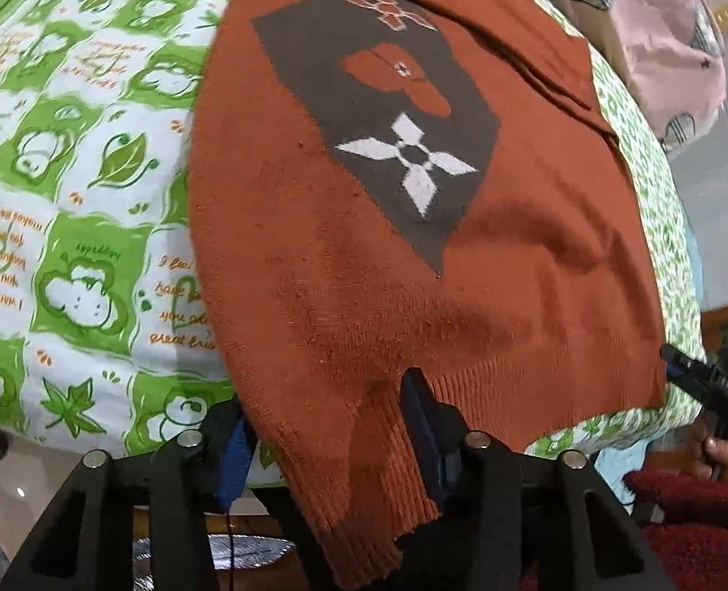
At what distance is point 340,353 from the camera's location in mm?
121

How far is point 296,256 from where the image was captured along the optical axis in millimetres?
119

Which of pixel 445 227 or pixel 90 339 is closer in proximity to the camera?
pixel 90 339

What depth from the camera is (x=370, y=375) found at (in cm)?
12.5

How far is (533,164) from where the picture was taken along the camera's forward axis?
22.2 cm

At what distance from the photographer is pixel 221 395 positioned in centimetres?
11.1

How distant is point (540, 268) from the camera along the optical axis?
0.193m

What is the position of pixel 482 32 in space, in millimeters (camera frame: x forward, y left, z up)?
(241, -122, 253)

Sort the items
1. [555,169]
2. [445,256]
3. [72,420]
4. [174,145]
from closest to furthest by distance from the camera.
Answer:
[72,420] < [174,145] < [445,256] < [555,169]

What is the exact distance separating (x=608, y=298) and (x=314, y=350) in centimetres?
25.0

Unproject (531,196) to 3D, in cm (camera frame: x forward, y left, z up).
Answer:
(20.2, -11.4, 6.6)

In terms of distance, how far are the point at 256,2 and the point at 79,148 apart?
0.460ft

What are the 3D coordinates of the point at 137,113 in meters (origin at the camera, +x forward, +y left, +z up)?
(0.102, 0.093, 0.076)

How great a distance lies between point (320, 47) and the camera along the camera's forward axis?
0.485 feet

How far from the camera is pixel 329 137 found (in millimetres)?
137

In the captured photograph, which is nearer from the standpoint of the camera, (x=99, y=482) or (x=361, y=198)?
(x=99, y=482)

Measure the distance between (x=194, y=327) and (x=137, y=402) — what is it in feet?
0.117

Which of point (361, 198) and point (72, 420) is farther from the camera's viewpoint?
point (361, 198)

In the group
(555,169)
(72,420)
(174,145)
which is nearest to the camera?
(72,420)

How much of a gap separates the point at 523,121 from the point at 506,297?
17.8 cm

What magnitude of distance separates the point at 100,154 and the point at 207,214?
0.056m

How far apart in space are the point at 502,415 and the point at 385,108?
16.6 cm

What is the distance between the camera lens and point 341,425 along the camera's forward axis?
0.376 feet
